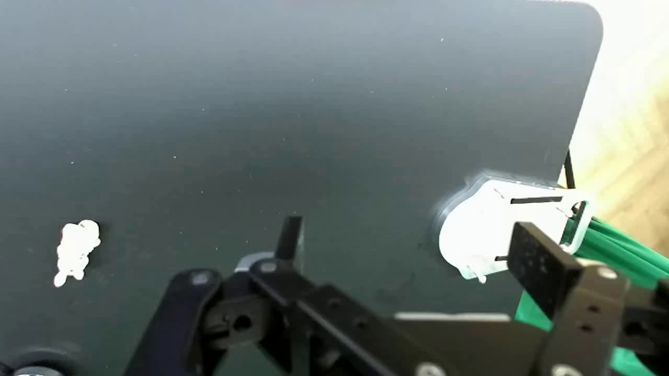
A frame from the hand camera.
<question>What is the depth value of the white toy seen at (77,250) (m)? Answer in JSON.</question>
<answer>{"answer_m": 0.525}</answer>
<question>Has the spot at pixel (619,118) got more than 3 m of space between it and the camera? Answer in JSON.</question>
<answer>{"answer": false}</answer>
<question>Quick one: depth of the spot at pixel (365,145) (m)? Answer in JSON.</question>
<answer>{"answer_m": 0.560}</answer>
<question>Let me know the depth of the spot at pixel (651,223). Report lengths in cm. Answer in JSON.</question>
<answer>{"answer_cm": 214.5}</answer>
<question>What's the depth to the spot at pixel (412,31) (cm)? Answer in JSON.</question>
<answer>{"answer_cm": 50.7}</answer>
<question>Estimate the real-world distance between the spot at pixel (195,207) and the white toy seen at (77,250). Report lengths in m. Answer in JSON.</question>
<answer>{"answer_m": 0.167}</answer>
